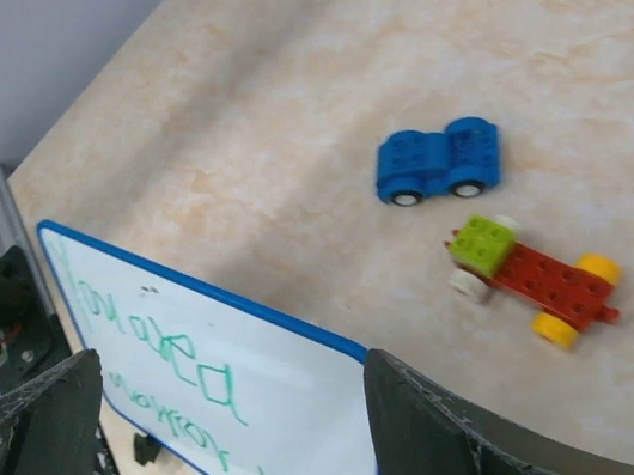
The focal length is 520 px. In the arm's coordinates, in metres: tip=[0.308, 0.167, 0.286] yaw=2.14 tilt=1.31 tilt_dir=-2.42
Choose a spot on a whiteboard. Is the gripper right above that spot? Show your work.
Whiteboard: pixel (231, 381)
Where the gripper would land: (427, 450)
Gap right in the image ~ -0.088 m
Gap up in the image ~ 0.034 m
Image right, in the arm's axes = (cos(yaw), sin(yaw)) = (cos(2.14), sin(2.14)) = (-0.539, 0.842)
Image up, in the arm's axes = (-sin(yaw), cos(yaw)) = (-0.842, -0.539)
Move = gap right * image right + gap up * image up = -0.088 * (-0.539, 0.842) + 0.034 * (-0.842, -0.539) = (0.019, -0.092) m
New position = tip + move = (0.308, 0.167) + (0.019, -0.092) = (0.327, 0.075) m
Distance to move = sqrt(0.019**2 + (-0.092)**2) = 0.094 m
Lined up (within 0.02 m)? 0.094 >= 0.02, so no
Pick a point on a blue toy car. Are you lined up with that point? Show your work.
Blue toy car: pixel (432, 163)
Where the gripper would land: (427, 450)
Gap right in the image ~ 0.038 m
Gap up in the image ~ 0.208 m
Image right, in the arm's axes = (cos(yaw), sin(yaw)) = (cos(2.14), sin(2.14)) = (-0.539, 0.842)
Image up, in the arm's axes = (-sin(yaw), cos(yaw)) = (-0.842, -0.539)
Move = gap right * image right + gap up * image up = 0.038 * (-0.539, 0.842) + 0.208 * (-0.842, -0.539) = (-0.196, -0.080) m
New position = tip + move = (0.308, 0.167) + (-0.196, -0.080) = (0.112, 0.087) m
Distance to move = sqrt((-0.196)**2 + (-0.080)**2) = 0.212 m
Lined up (within 0.02 m)? 0.212 >= 0.02, so no
